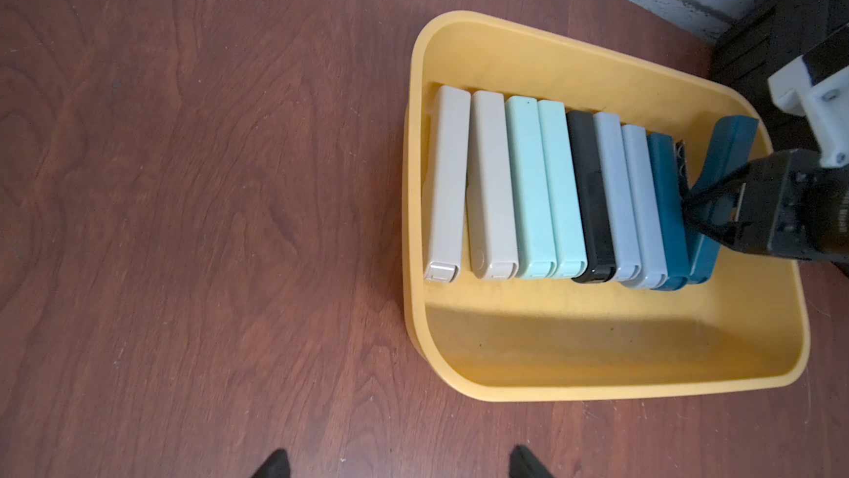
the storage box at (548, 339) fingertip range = 224 mm
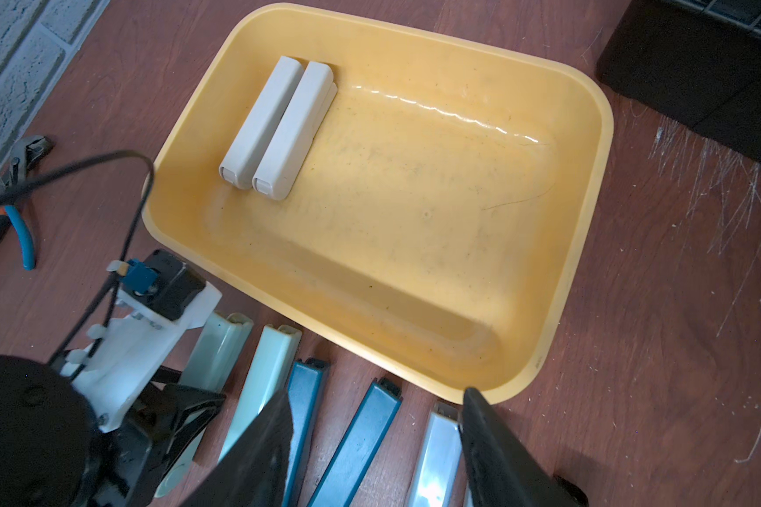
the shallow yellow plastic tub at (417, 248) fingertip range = 194 mm
